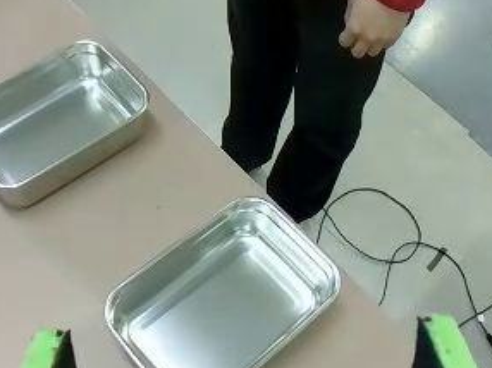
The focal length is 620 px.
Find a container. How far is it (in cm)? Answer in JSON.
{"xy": [221, 301], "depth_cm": 56.5}
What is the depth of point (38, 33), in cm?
74.3
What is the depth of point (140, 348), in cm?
53.5
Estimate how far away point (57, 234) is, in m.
0.593
